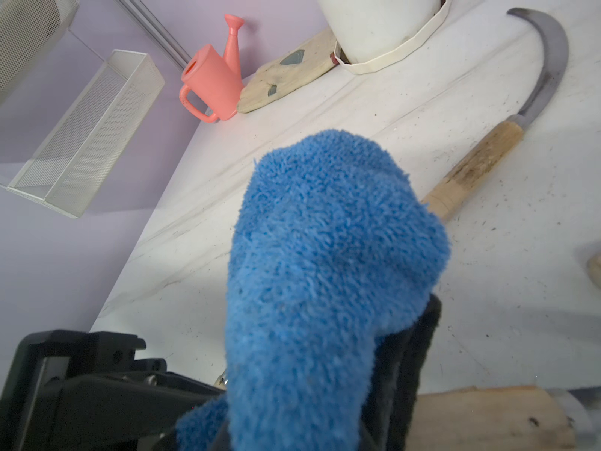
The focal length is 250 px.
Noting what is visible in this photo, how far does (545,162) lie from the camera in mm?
202

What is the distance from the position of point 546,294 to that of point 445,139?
0.15 m

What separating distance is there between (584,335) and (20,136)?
789 mm

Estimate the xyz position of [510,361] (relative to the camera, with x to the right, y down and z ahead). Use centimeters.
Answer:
(13.0, 7.9, 16.5)

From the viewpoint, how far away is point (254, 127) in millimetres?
501

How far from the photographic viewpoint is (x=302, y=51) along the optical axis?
502 millimetres

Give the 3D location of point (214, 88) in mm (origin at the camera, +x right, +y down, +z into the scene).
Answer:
(-189, -279, 538)

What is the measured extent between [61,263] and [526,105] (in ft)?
2.55

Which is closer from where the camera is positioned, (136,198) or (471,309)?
(471,309)

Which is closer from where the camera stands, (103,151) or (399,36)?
(399,36)

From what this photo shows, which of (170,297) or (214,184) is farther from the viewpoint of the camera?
(214,184)

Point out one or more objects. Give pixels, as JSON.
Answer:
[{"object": "wooden handle", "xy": [479, 417]}]

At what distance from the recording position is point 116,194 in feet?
1.93

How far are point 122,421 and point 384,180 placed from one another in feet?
0.39

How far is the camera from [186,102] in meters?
0.56

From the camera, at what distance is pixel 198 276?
1.269 ft

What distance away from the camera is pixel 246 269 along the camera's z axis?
0.229ft

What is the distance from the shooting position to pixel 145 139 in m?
0.63
